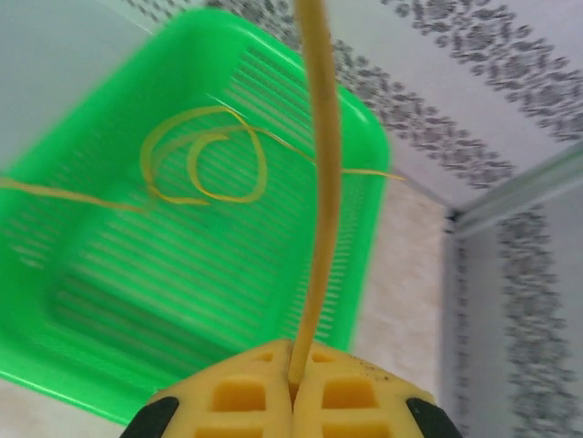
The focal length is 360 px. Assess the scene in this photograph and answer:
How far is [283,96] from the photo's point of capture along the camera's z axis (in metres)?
0.426

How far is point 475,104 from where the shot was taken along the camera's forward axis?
0.467 metres

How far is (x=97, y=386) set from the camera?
19.6 centimetres

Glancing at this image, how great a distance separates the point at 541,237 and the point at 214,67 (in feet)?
1.580

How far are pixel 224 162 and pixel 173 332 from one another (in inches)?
7.55

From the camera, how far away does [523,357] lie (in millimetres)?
434

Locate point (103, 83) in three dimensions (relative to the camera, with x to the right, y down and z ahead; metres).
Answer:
(-0.145, -0.107, 0.273)

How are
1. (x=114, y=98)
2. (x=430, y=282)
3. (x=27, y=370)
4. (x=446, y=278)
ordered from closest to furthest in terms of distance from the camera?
(x=27, y=370)
(x=114, y=98)
(x=430, y=282)
(x=446, y=278)

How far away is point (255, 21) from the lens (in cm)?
45.4

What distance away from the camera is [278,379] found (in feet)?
0.231

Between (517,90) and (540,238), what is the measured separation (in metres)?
0.201

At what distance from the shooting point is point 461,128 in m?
0.500

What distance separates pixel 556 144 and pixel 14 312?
61.7 centimetres

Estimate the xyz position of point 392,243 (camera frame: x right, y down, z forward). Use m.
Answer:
(0.138, 0.028, 0.492)

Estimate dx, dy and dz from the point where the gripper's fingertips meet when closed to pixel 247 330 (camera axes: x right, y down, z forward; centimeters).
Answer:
(-4.3, 6.7, 24.7)

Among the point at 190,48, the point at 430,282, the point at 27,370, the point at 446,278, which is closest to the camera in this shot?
the point at 27,370

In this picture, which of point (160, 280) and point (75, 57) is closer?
point (160, 280)

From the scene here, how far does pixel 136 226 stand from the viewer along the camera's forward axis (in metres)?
0.334

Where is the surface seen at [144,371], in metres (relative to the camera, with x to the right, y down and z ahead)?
(-0.119, 0.120, 0.287)

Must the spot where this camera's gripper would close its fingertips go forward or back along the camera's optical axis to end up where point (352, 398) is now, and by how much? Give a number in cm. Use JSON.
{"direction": "back", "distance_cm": 2.1}

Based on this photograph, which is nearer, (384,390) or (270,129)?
(384,390)

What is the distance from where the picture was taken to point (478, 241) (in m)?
0.587

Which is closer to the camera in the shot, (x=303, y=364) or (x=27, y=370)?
(x=303, y=364)

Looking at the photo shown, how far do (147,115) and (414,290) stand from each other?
379 millimetres

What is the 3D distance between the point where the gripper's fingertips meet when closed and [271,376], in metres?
0.023

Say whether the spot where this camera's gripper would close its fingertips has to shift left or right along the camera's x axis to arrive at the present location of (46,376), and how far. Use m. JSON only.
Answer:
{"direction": "left", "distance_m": 0.130}

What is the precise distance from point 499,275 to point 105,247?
0.515 metres
